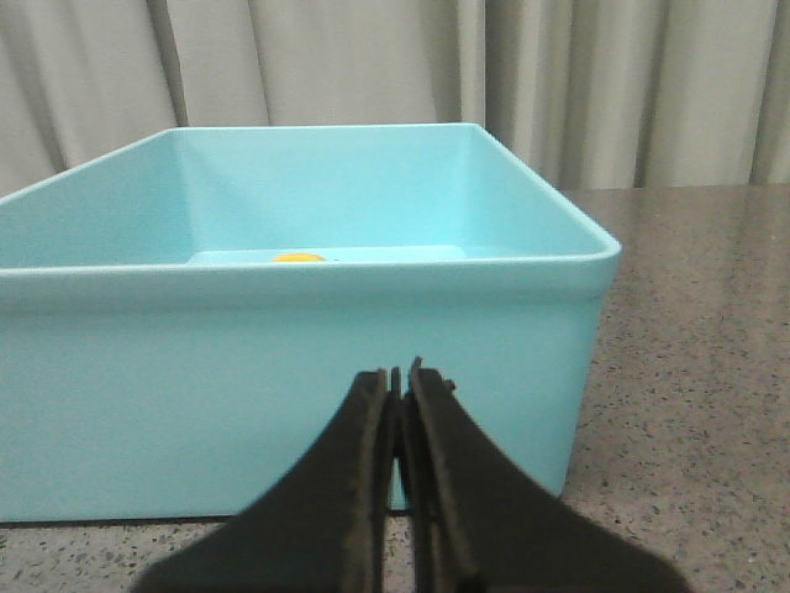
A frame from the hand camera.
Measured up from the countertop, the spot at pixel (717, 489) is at 0.0 in.
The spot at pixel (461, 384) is 2.3 in above the countertop.
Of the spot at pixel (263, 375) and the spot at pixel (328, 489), the spot at pixel (328, 489) is higher.
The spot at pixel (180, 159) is 3.2 in above the countertop.
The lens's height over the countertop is 6.5 in.
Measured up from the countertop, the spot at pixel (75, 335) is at 3.2 in.
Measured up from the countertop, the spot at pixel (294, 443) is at 1.4 in.
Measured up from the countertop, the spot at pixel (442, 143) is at 3.5 in.
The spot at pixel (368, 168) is 2.8 in above the countertop.
